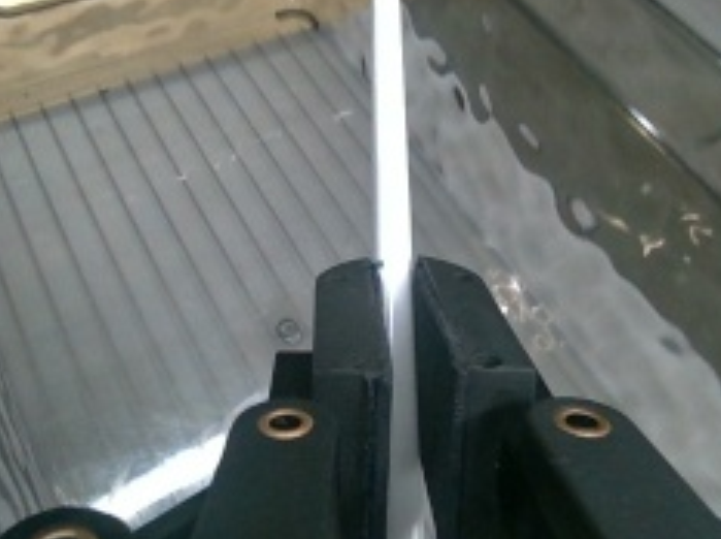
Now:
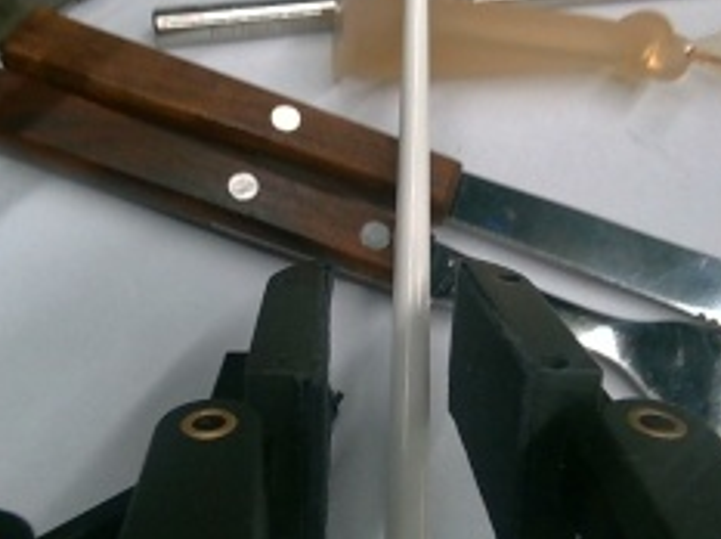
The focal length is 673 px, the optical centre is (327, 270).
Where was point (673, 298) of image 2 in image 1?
out of view
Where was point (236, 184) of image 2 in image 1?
out of view
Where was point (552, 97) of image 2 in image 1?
out of view
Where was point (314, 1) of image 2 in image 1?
out of view
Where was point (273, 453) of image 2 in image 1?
on the gripper
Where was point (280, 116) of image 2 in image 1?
out of view
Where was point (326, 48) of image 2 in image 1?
out of view
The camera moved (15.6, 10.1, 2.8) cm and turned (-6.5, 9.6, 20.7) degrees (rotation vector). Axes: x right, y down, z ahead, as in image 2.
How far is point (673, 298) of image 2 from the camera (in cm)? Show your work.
Same point in image 1: out of view, so can't triangulate
Estimated depth ≈ 13.1 cm
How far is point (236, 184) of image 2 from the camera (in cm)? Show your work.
Same point in image 1: out of view, so can't triangulate
Estimated depth ≈ 12.8 cm
